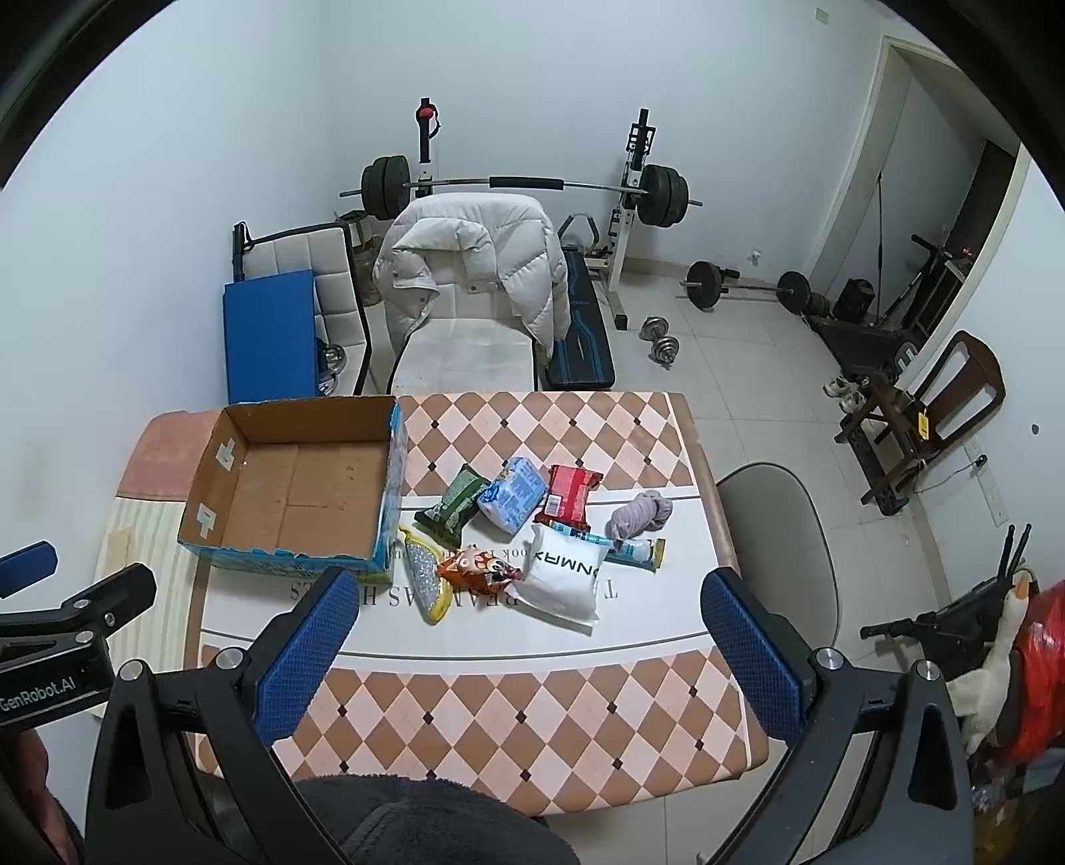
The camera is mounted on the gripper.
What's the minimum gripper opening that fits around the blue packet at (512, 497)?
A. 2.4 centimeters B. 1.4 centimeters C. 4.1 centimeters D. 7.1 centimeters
D.
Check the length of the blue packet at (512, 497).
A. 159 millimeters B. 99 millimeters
B.
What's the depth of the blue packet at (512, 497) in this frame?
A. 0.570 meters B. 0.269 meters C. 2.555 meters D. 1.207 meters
A.
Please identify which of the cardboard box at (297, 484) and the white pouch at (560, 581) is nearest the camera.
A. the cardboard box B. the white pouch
B.
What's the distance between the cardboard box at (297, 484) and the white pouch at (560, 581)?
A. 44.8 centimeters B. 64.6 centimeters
A.
